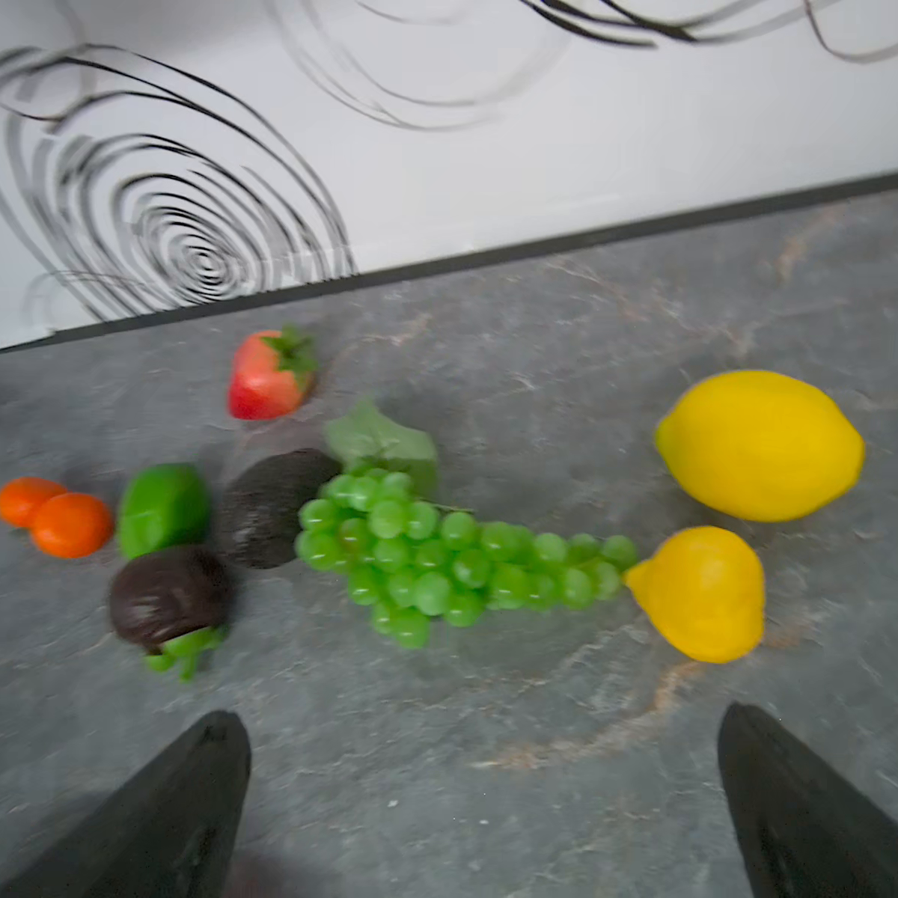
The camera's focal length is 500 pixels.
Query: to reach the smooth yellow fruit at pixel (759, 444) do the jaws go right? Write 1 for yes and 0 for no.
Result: 1
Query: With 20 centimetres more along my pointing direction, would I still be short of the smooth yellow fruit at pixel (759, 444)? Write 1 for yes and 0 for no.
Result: 0
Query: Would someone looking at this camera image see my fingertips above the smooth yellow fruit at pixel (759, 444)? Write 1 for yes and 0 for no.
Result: 0
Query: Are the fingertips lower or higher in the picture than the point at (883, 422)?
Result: lower
